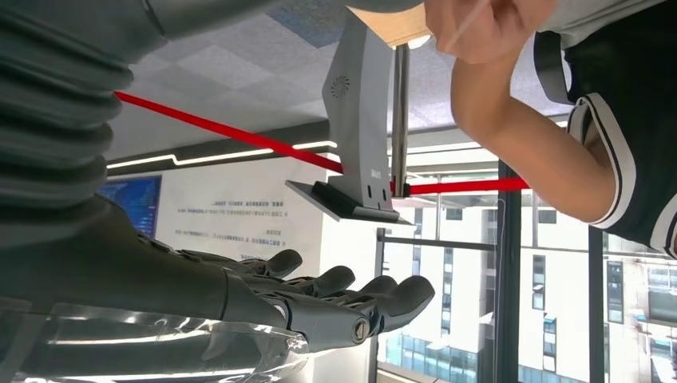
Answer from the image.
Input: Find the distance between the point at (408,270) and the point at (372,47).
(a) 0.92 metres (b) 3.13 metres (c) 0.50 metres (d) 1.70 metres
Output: (b) 3.13 metres
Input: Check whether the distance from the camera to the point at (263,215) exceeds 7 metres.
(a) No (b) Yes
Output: (a) No
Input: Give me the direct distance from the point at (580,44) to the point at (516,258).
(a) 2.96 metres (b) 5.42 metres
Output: (a) 2.96 metres
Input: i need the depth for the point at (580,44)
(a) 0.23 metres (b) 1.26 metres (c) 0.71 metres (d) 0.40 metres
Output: (c) 0.71 metres
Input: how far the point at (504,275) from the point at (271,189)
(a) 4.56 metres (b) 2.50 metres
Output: (b) 2.50 metres
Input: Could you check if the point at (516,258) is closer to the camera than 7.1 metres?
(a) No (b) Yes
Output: (b) Yes
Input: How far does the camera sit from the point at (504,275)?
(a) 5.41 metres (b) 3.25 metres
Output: (b) 3.25 metres
